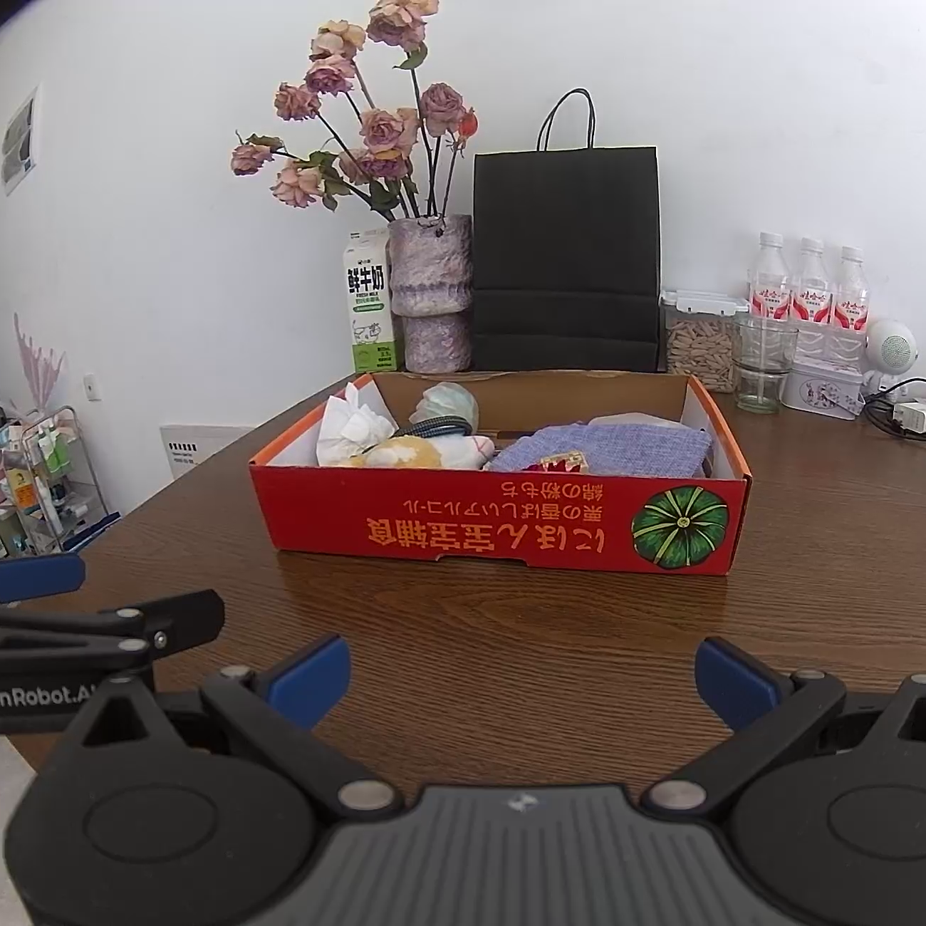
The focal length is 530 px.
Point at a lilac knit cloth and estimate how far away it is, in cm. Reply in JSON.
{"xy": [612, 448], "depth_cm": 39.5}
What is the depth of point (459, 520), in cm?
32.8
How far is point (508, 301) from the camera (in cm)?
68.5
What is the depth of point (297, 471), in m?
0.32
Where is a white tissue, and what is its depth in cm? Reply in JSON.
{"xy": [351, 429], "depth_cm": 40.2}
